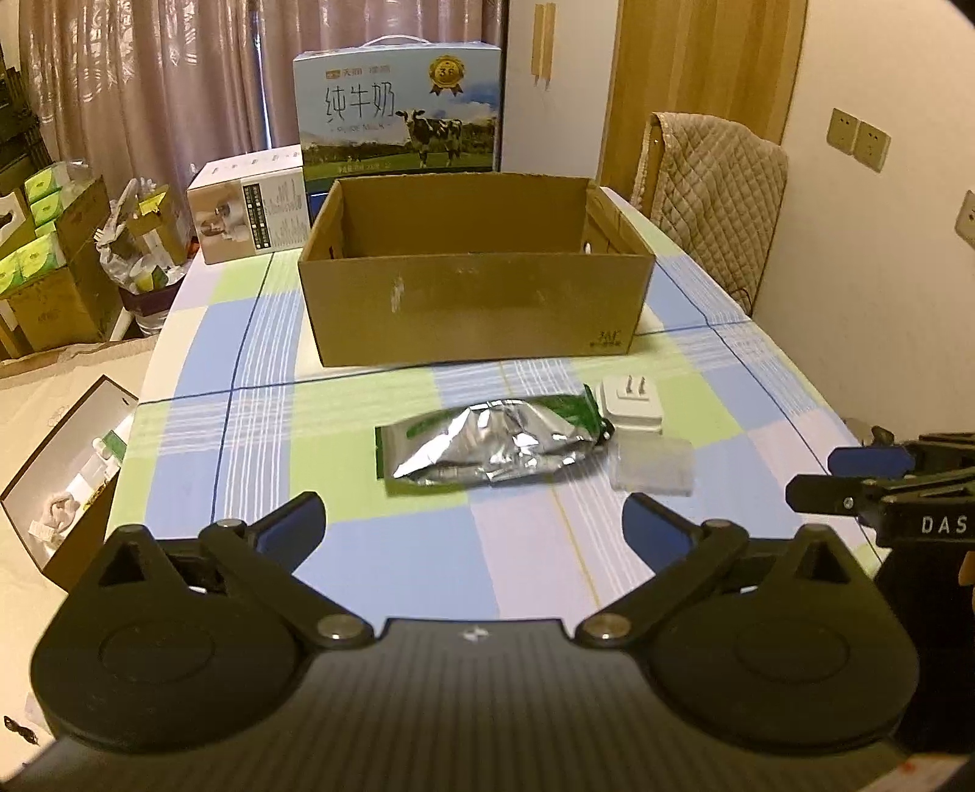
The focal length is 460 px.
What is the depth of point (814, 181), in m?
0.758
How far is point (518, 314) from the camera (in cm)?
43.5
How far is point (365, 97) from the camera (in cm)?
49.5
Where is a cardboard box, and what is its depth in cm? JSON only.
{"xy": [428, 268], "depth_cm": 38.7}
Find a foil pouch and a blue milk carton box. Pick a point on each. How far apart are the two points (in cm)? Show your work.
Foil pouch: pixel (506, 438), depth ~ 36.3 cm
Blue milk carton box: pixel (387, 108), depth ~ 51.3 cm
Offset in the image plane ~ 43.2 cm
Depth offset = 51.3 - 36.3 = 15.0 cm
Straight-line distance = sqrt(offset in the image plane**2 + depth offset**2) = sqrt(43.2**2 + 15.0**2) = 45.7 cm
